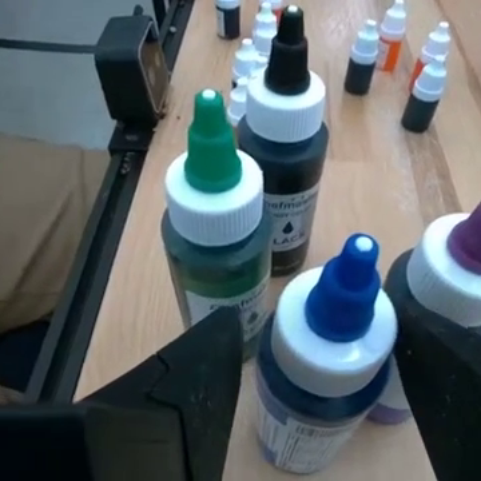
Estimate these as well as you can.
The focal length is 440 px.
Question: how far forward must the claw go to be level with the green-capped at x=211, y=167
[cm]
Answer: 1.5

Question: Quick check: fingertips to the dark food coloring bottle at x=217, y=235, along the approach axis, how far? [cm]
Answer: 1.7

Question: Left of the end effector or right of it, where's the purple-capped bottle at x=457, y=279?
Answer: right

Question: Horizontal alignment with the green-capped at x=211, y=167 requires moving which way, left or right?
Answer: left

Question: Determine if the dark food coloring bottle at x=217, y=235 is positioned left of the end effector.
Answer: Yes.

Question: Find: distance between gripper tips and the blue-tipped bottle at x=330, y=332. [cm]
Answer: 1.9

